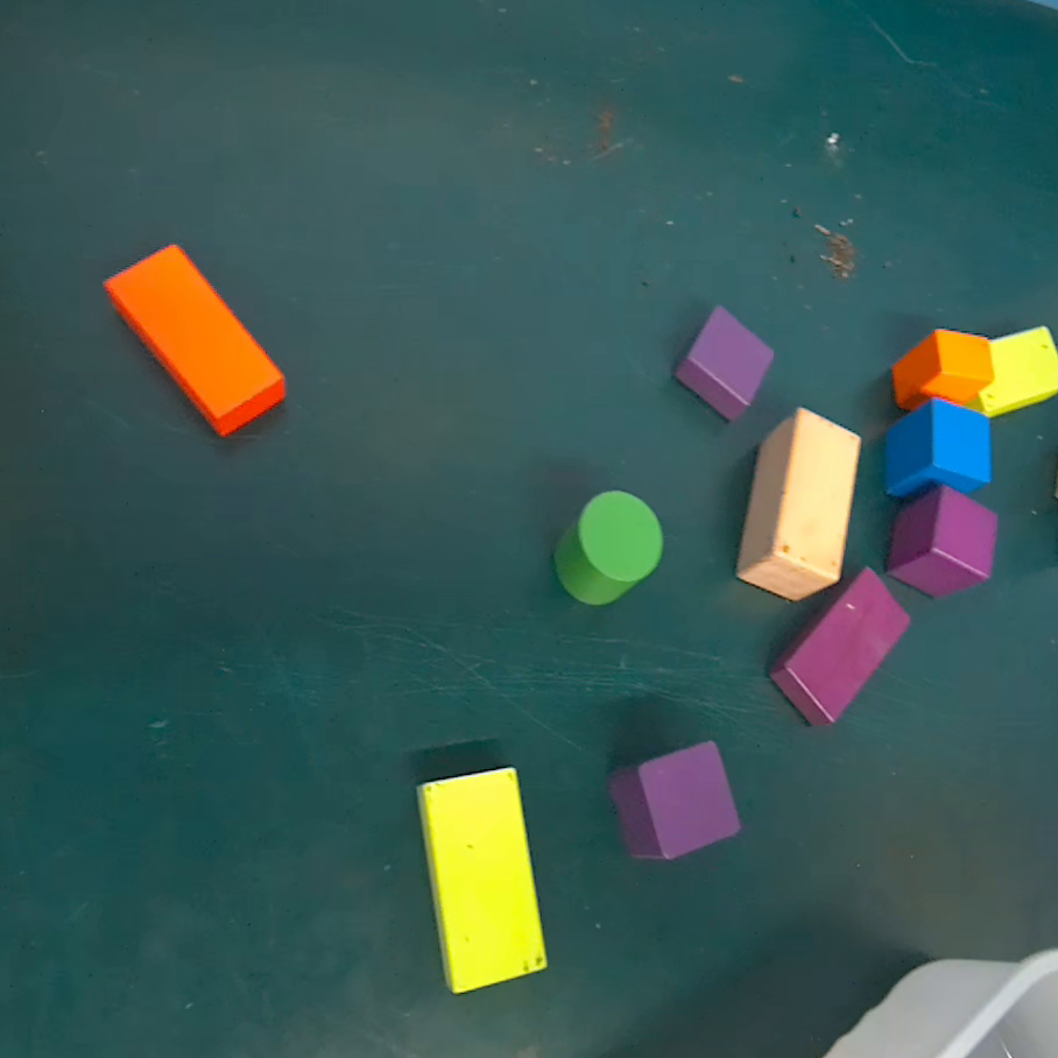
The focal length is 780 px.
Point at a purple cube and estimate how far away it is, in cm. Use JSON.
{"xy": [946, 530], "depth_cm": 30.9}
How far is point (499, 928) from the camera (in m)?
0.24
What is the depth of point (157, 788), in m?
0.23
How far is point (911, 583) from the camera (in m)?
0.33
